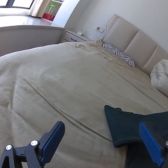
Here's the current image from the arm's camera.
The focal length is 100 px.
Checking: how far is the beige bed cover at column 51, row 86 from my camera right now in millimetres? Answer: 301
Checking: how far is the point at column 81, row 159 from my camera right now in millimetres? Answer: 165
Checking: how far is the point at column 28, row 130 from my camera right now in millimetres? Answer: 166
